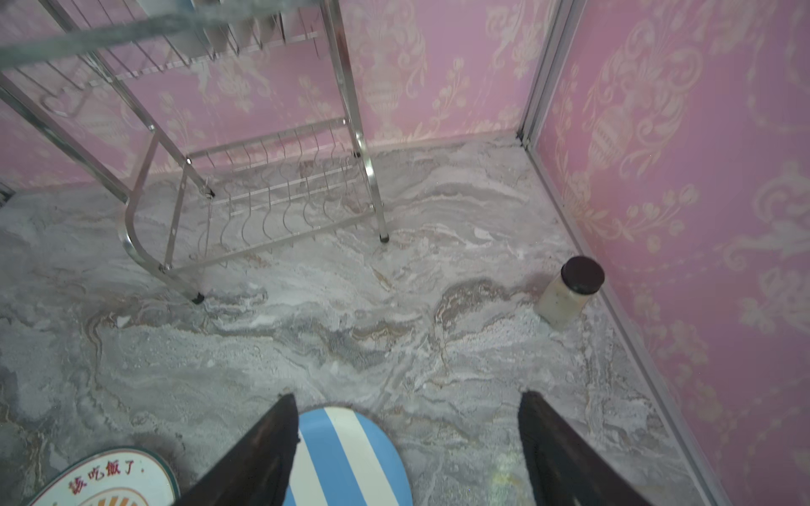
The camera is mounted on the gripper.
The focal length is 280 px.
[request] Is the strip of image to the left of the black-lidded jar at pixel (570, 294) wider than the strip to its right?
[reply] Yes
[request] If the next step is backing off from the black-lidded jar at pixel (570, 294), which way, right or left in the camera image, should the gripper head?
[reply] Left
